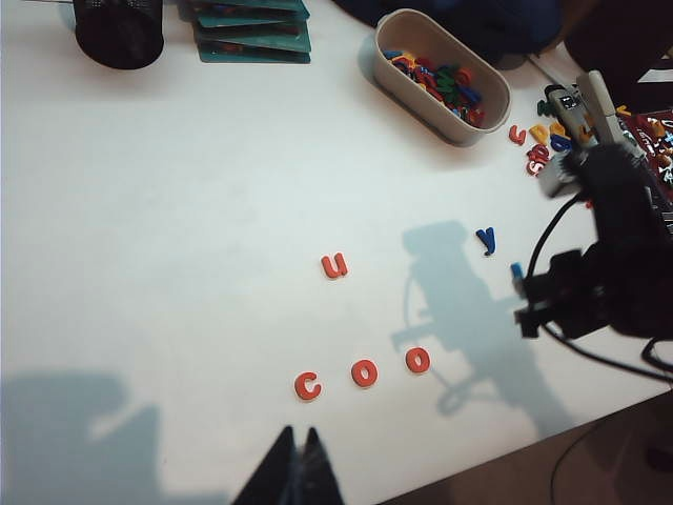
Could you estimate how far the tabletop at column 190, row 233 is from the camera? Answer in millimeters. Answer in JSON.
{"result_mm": 453}

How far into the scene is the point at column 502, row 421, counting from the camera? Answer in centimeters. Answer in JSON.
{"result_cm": 48.9}

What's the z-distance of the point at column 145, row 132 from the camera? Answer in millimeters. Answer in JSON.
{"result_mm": 475}

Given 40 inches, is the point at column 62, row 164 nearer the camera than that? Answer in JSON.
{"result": true}

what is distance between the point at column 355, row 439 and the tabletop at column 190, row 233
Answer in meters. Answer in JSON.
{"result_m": 0.245}

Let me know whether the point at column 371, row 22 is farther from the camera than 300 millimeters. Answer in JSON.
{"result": true}

